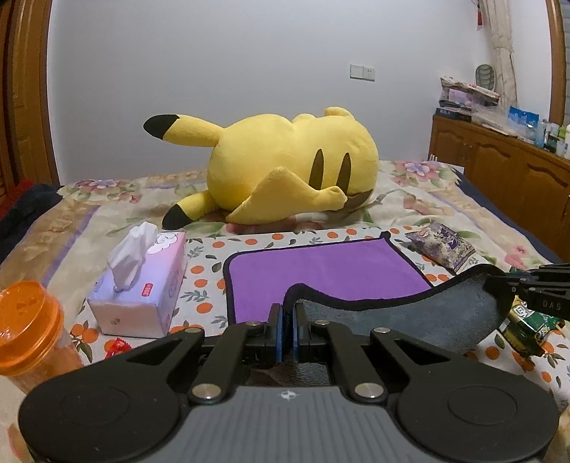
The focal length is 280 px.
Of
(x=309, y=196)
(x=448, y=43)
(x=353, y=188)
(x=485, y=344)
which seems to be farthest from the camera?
(x=448, y=43)

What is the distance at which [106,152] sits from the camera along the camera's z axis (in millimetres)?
1382

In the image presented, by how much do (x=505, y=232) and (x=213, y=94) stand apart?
4.930ft

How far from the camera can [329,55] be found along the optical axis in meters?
1.374

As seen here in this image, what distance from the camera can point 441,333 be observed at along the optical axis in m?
0.198

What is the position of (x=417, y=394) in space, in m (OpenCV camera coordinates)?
(0.032, 0.039, 0.052)

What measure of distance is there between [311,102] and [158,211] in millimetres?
1220

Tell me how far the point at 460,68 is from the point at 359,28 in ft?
2.820

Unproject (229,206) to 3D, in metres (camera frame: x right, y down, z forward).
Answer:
(-0.118, -0.052, 0.574)

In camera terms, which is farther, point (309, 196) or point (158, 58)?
point (158, 58)

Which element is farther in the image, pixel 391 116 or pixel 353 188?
pixel 391 116

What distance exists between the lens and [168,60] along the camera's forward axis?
48.20 inches

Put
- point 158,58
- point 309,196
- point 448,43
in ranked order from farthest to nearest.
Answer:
point 448,43, point 158,58, point 309,196

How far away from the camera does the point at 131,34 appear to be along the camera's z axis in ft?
3.550

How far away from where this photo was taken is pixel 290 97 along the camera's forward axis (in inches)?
57.83

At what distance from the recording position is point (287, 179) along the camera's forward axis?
0.464 meters

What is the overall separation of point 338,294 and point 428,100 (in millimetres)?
1832

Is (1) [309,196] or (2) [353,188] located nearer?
(1) [309,196]

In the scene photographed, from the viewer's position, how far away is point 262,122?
546mm

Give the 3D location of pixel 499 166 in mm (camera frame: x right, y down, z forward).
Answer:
(1168, -378, 1139)

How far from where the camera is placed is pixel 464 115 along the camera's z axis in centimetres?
136.4

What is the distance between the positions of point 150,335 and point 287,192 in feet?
1.060

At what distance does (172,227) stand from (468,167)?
1657mm
